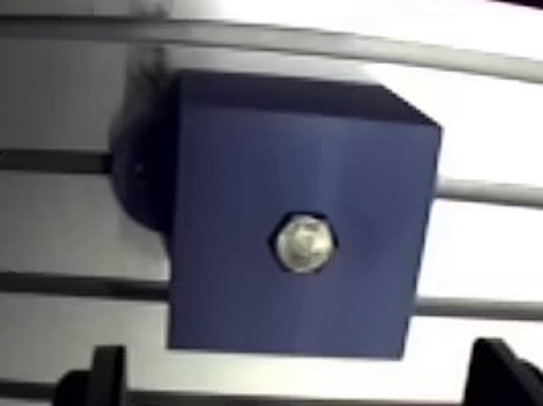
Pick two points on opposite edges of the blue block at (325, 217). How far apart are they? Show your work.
Physical size ≈ 7.2 cm
Opposite edges: (174, 210), (424, 222)
Size in pixels = √((424 − 174)² + (222 − 210)²) = 250 px
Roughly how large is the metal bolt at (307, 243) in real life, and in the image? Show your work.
Physical size ≈ 1.8 cm
Opposite edges: (274, 243), (335, 243)
Size in pixels = 335 − 274 = 61 px
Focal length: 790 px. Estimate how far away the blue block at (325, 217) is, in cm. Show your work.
Distance from the camera = focal length × physical size ÷ size in pixels = 790 × 7.2 ÷ 250 = 22.8 cm
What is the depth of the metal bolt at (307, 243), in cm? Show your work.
Distance from the camera = focal length × physical size ÷ size in pixels = 790 × 1.8 ÷ 61 = 23.3 cm
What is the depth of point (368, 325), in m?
0.231
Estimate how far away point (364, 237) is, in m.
0.219
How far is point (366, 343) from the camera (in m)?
0.233
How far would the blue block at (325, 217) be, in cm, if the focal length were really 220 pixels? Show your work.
Distance from the camera = focal length × physical size ÷ size in pixels = 220 × 7.2 ÷ 250 = 6.3 cm
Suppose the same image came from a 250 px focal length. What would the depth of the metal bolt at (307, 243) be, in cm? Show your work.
Distance from the camera = focal length × physical size ÷ size in pixels = 250 × 1.8 ÷ 61 = 7.4 cm
